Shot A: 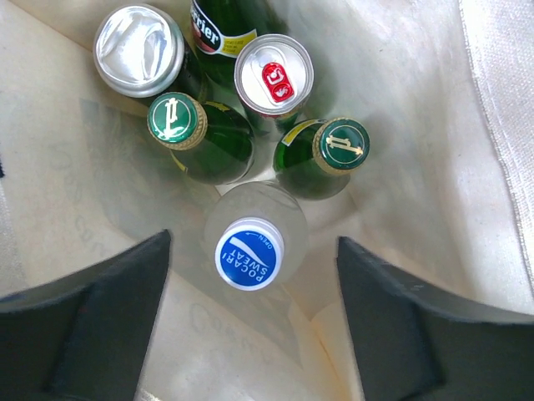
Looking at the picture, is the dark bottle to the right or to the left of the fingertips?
left
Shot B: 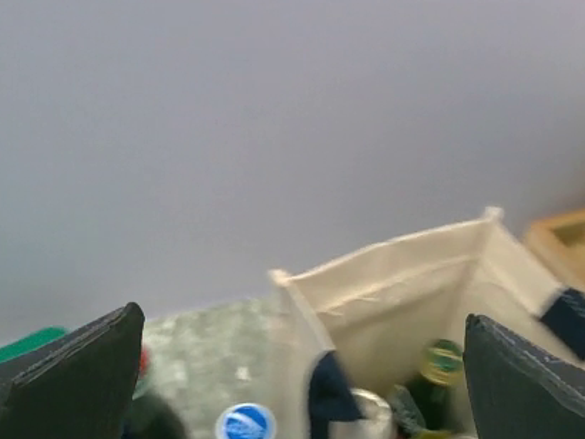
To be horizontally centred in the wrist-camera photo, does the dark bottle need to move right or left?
left
